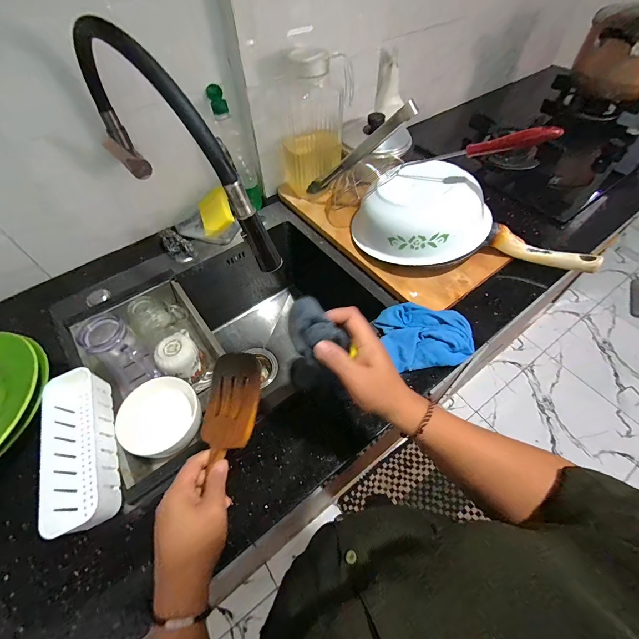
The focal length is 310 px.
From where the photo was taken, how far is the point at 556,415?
131.0 centimetres

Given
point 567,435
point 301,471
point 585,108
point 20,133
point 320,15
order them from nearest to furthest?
1. point 301,471
2. point 20,133
3. point 320,15
4. point 585,108
5. point 567,435

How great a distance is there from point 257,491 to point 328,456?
0.105 m

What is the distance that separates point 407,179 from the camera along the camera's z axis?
1.955 feet

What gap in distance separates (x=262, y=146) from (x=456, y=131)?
0.762 metres

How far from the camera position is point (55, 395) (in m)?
0.452

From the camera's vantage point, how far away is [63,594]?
0.364 meters

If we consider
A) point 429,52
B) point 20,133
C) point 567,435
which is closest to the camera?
point 20,133

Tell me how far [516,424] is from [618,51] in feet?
3.978

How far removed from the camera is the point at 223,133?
0.614 meters

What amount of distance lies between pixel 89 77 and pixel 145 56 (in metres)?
0.217

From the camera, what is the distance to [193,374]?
0.546 metres

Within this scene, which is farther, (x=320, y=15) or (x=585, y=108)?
(x=585, y=108)

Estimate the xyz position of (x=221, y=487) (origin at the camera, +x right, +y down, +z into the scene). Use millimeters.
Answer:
(-101, 174, 326)

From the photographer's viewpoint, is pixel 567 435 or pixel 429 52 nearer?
pixel 429 52

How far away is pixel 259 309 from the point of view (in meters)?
0.833

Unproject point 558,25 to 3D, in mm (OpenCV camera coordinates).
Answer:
(802, -984, 1055)

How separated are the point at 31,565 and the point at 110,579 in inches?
3.85

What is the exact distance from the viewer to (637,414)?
1289 mm

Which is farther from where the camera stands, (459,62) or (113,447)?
(459,62)

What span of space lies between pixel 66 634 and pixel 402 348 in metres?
0.537

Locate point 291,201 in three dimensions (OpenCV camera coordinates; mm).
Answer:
(-65, -274, 733)

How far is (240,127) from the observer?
25.40 inches
